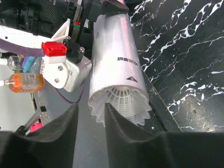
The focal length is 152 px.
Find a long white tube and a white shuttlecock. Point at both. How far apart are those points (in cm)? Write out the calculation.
Long white tube: pixel (115, 52), depth ≈ 17.6 cm
White shuttlecock: pixel (126, 101), depth ≈ 18.6 cm
Difference in the image plane ≈ 6.0 cm
Depth difference = 18.6 - 17.6 = 1.0 cm
Distance = √(difference in the image plane² + depth difference²) = √(6.0² + 1.0²) = 6.1 cm
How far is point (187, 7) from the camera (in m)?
0.336
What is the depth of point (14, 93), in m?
2.334
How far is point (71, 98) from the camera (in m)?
0.634
